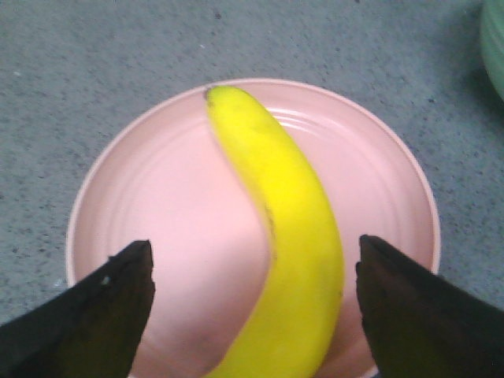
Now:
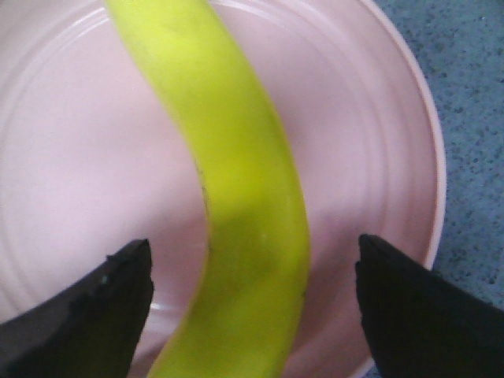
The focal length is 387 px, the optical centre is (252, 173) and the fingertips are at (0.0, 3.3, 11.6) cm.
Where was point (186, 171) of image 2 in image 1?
[252, 224]
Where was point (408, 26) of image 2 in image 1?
[406, 138]
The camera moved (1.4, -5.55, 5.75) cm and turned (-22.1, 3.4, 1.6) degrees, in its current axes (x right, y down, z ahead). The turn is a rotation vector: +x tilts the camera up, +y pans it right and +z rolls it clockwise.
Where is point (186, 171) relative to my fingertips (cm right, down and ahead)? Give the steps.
In image 1: (252, 224)
Lens distortion: small
Corrected for the turn = (252, 224) rotated by (22.1, -3.4, -1.6) degrees = (228, 72)
Disparity in y = 72 - 171 = -99 px
Pixels from centre = 72 - 173 = -101 px
Depth = (focal length × move down - pixels from centre × move ahead) / disparity = (387 × (-5.55) - (-101) × 5.75) / (-99) = (-2147.85 - (-580.75)) / (-99) = -1567.1 / (-99) = 15.8 cm
Right of the camera = (x - centre x) × depth / focal length = (186 - 252) × 15.8 / 387 = -2.7 cm
Down from the camera = (y - centre y) × depth / focal length = (171 - 173) × 15.8 / 387 = -0.1 cm
Offset = (right, down, depth) - fingertips = (-2.7, -0.1, 15.8) - (0.0, 3.3, 11.6) = (-2.7, -3.4, 4.2) cm
Between the fingers? no
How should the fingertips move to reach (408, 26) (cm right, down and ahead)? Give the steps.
In image 1: (406, 138)
Lens distortion: small
Corrected for the turn = (406, 138) rotated by (22.1, -3.4, -1.6) degrees = (393, -28)
Disparity in y = -28 - 26 = -54 px
Pixels from centre = -28 - 173 = -201 px
Depth = (focal length × move down - pixels from centre × move ahead) / disparity = (387 × (-5.55) - (-201) × 5.75) / (-54) = (-2147.85 - (-1155.75)) / (-54) = -992.1 / (-54) = 18.4 cm
Right of the camera = (x - centre x) × depth / focal length = (408 - 252) × 18.4 / 387 = 7.4 cm
Down from the camera = (y - centre y) × depth / focal length = (26 - 173) × 18.4 / 387 = -7.0 cm
Offset = (right, down, depth) - fingertips = (7.4, -7.0, 18.4) - (0.0, 3.3, 11.6) = (7.4, -10.3, 6.8) cm
Between the fingers? no
